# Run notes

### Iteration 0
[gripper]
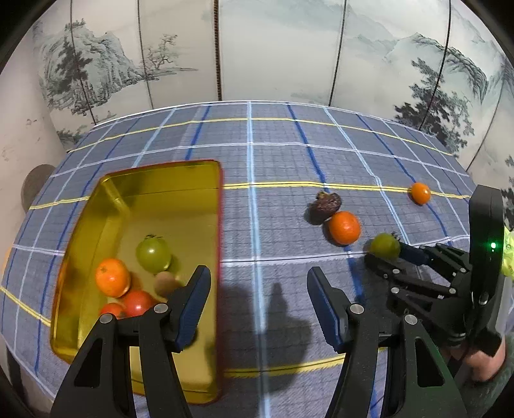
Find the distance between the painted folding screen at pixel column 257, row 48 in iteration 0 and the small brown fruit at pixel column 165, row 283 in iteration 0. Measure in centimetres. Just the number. 83.7

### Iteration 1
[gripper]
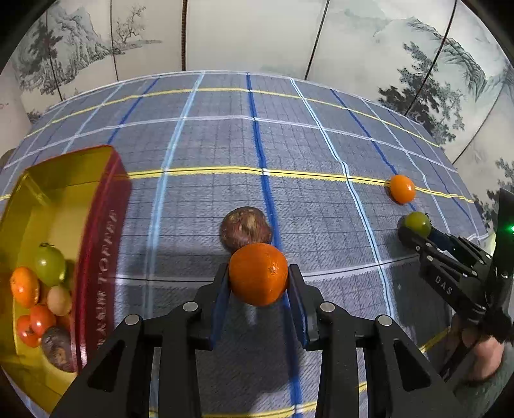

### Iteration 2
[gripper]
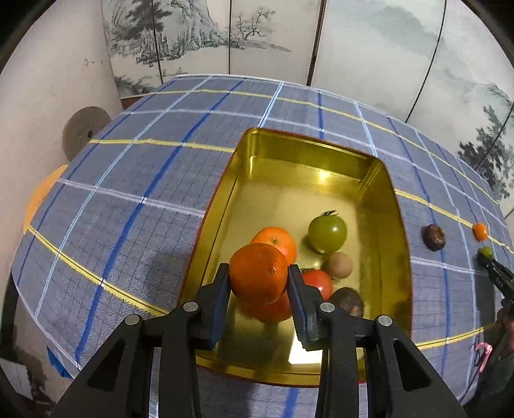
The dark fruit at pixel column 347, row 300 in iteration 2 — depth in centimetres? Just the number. 13.4
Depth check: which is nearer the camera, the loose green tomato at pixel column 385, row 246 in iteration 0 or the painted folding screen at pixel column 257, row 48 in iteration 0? loose green tomato

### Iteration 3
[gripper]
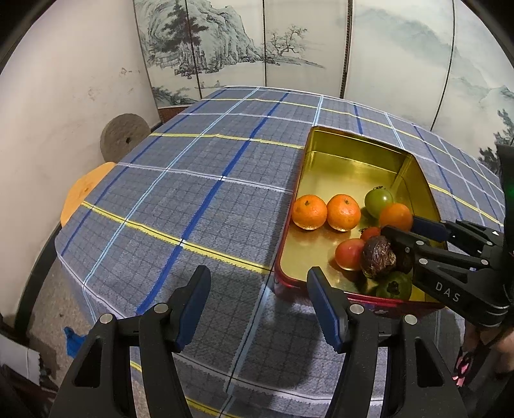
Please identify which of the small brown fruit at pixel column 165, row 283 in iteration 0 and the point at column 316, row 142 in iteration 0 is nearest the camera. small brown fruit at pixel column 165, row 283 in iteration 0
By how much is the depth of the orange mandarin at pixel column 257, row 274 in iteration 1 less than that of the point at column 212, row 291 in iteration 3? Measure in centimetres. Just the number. 7.7
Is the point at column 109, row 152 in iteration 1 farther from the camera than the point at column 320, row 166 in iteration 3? No
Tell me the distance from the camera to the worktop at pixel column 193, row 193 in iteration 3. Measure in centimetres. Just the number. 25.4
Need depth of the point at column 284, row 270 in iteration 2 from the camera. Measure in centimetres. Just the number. 10.5
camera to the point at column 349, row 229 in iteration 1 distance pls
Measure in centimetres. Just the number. 17.9
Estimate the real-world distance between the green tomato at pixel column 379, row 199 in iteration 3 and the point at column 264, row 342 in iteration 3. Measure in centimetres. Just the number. 19.1
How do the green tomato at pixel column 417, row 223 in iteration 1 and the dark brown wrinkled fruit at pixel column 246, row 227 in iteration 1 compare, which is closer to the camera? dark brown wrinkled fruit
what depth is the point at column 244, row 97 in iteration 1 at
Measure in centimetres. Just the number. 29.1
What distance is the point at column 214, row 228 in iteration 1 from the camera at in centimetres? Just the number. 16.1
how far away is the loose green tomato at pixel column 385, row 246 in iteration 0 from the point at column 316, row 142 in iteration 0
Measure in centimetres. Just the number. 24.3
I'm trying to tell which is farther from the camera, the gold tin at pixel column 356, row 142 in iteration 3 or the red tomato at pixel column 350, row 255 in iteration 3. gold tin
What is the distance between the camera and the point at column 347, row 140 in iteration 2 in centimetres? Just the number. 30.5
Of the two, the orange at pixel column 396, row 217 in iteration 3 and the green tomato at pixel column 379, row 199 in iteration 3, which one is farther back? green tomato
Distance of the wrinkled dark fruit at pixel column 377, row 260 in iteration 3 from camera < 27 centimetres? Yes
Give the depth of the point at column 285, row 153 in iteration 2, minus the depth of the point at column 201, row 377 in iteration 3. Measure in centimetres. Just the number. 11.7
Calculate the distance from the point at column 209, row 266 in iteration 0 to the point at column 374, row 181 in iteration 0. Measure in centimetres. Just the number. 27.9
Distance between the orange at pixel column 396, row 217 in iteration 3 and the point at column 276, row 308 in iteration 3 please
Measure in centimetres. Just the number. 14.6
